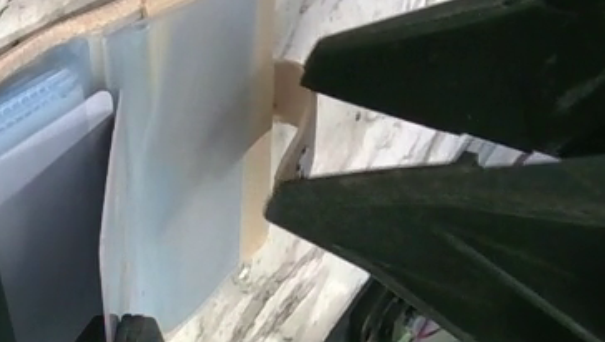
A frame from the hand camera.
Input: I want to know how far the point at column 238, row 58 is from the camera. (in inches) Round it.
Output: 8 inches or so.
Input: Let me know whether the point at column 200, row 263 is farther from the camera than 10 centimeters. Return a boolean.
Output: true
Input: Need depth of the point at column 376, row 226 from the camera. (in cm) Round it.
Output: It's about 17 centimeters away.
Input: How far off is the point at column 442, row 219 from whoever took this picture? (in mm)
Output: Looks like 161 millimeters.
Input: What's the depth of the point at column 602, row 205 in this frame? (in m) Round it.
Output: Somewhere near 0.14 meters.
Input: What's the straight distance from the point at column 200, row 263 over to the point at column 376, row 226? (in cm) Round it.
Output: That's roughly 6 centimeters.
